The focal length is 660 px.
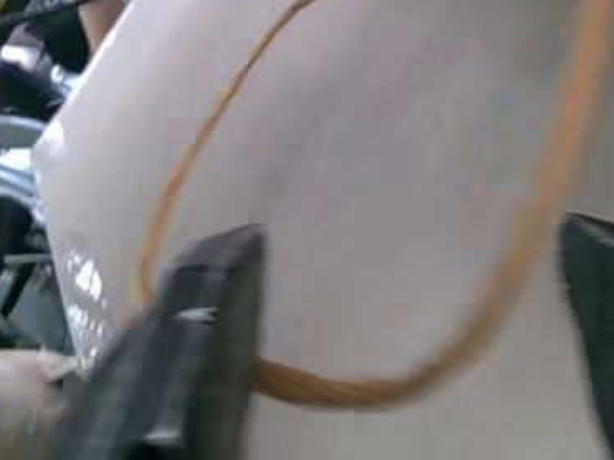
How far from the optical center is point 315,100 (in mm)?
273

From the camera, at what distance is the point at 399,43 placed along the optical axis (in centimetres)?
24.7

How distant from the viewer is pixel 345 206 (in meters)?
0.234

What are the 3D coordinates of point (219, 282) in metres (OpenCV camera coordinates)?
(-0.010, 0.006, 0.077)

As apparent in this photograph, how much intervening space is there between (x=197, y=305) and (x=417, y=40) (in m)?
0.192

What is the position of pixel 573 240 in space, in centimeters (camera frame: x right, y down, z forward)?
(4.1, 0.2, 9.9)

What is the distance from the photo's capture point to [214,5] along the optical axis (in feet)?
1.347

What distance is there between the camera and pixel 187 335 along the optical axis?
0.069 metres

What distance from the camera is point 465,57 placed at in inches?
8.50

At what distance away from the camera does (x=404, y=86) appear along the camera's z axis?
0.771 feet

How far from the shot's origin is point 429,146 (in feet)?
0.701

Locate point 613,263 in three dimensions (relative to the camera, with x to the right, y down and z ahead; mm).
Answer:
(40, 5, 84)

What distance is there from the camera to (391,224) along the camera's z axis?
0.697 ft

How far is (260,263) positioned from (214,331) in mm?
27
